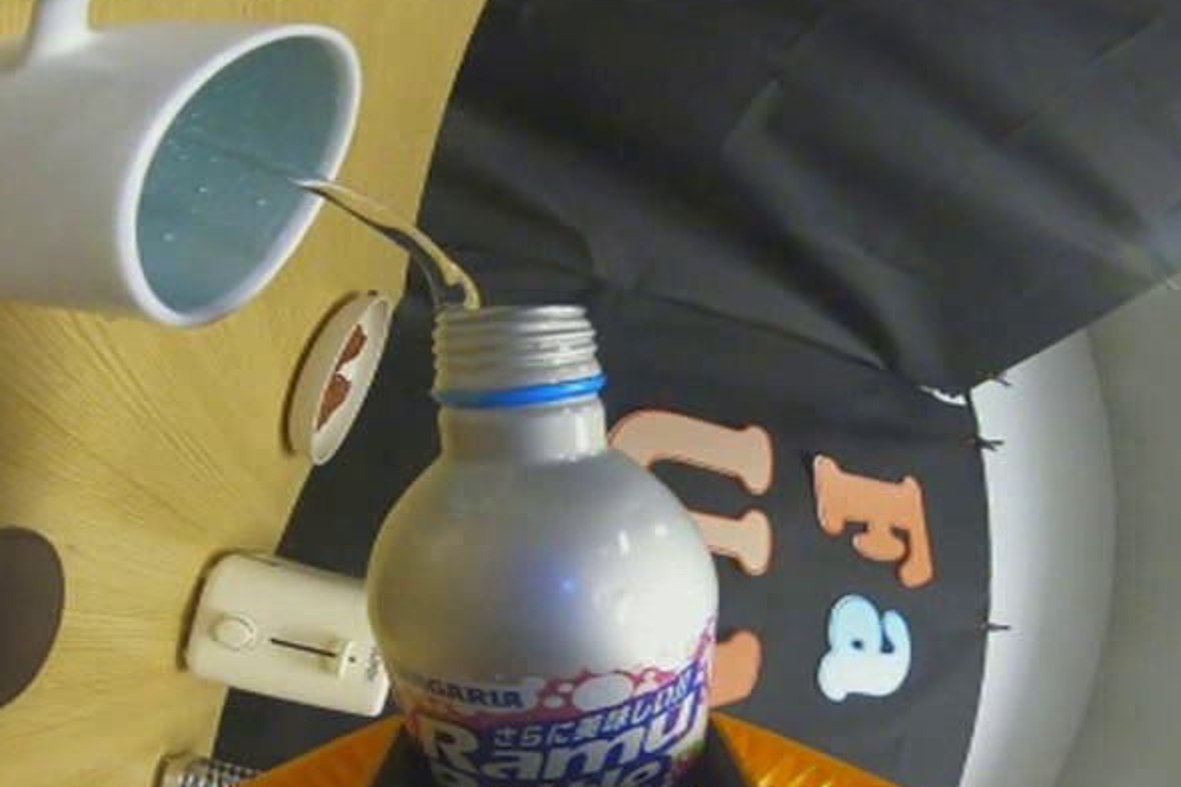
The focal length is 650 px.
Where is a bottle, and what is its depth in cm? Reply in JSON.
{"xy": [540, 568], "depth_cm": 9.6}
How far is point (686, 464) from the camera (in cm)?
102.9
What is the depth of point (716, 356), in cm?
108.6
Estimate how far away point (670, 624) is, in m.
0.10
